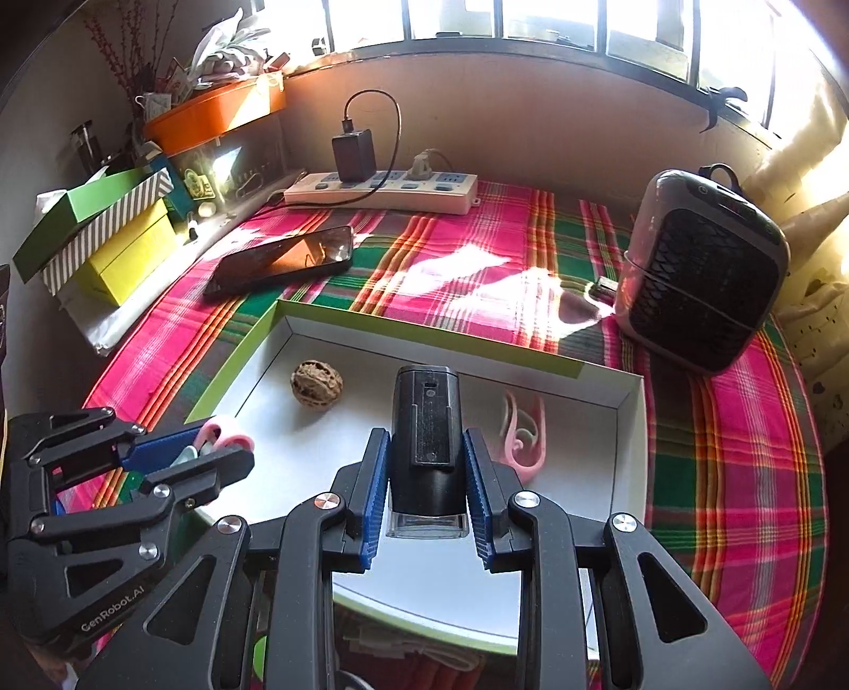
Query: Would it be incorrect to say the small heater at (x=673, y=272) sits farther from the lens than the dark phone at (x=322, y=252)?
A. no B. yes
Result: B. yes
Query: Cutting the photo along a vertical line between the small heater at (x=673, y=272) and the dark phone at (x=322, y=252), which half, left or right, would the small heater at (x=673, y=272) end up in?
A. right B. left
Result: A. right
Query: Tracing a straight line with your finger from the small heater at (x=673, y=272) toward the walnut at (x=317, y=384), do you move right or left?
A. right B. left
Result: B. left
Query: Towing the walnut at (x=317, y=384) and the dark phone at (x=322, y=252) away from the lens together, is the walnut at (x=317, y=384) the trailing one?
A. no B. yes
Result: B. yes
